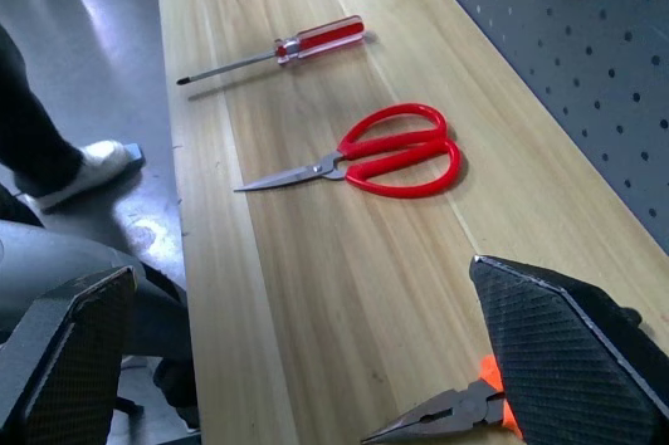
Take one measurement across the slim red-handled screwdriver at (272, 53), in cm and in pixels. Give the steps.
Actual span ≈ 18.2 cm
Edge pixels: (177, 83), (363, 26)
Span in pixels = √((363 - 177)² + (83 - 26)²) = 195 px
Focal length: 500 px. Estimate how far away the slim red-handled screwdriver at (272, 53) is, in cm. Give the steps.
Depth = focal length · actual span / span in pixels = 500 · 18.2 / 195 = 46.7 cm
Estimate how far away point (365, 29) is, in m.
0.476
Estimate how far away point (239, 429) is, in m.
0.284
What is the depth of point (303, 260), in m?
0.341
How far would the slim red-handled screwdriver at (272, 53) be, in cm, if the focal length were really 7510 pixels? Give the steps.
Depth = focal length · actual span / span in pixels = 7510 · 18.2 / 195 = 700.9 cm
